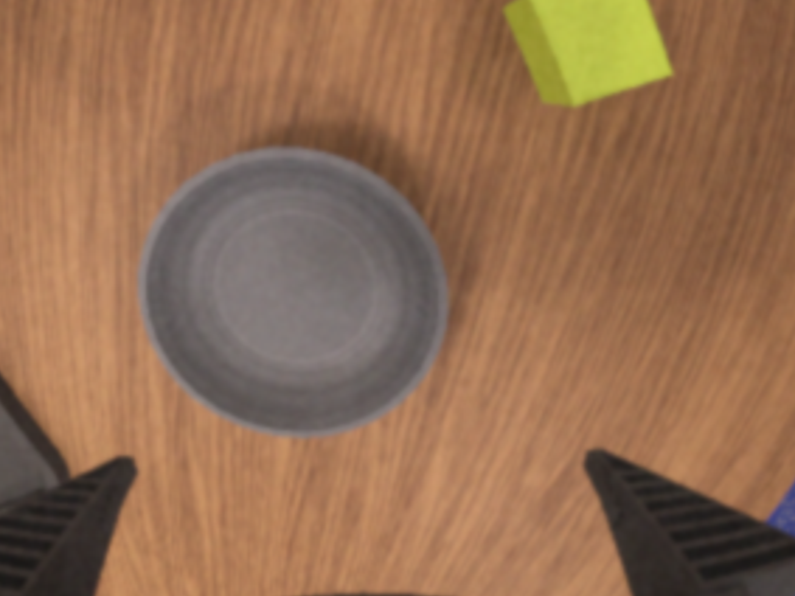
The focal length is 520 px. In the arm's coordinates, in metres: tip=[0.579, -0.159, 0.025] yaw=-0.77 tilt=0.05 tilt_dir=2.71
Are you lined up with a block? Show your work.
Block: at (588, 37)
Where the gripper would land: (368, 330)
Error right in the image ≈ 0.057 m
Error up in the image ≈ 0.097 m
Image right, in the arm's axes = (cos(yaw), sin(yaw)) = (cos(-0.77), sin(-0.77)) = (0.718, -0.696)
Image up, in the arm's axes = (-sin(yaw), cos(yaw)) = (0.696, 0.718)
Move = error right × image right + error up × image up = 0.057 × (0.718, -0.696) + 0.097 × (0.696, 0.718) = (0.108, 0.030) m
Target = tip + move = (0.579, -0.159) + (0.108, 0.030) = (0.687, -0.129) m
Length of the move = √(0.108² + 0.030²) = 0.112 m
Lined up (within 0.02 m)? 0.112 ≥ 0.02, so no
